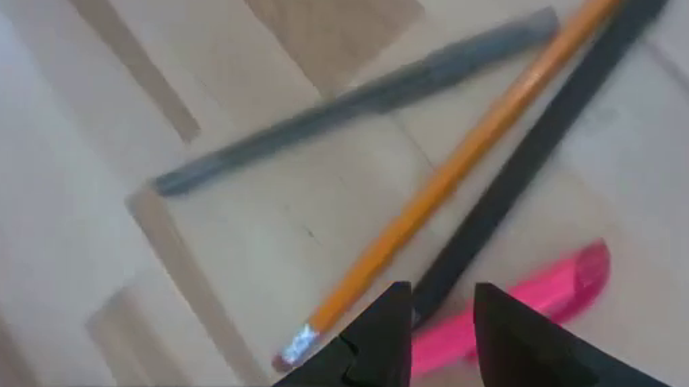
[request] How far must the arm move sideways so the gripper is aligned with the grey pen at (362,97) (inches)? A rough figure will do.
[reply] Approximately 1 in to the left.
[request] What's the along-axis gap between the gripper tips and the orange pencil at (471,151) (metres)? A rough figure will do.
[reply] Something like 0.04 m.
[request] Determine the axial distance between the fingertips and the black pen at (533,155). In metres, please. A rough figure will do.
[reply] The black pen at (533,155) is 0.04 m ahead.
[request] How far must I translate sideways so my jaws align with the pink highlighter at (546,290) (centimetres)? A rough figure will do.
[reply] Roughly 3 cm to the right for the pink highlighter at (546,290).
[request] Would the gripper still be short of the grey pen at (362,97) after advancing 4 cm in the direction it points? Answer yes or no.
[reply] Yes
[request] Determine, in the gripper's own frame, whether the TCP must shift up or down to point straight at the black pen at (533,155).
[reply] To aim directly at the black pen at (533,155), the end effector must shift, in its own frame, up.
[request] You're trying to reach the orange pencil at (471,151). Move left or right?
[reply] Right, no doubt.
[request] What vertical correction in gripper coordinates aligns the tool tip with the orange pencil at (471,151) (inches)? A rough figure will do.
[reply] The up/down offset of the orange pencil at (471,151) from the tool axis, in the gripper frame, is 1 in up.
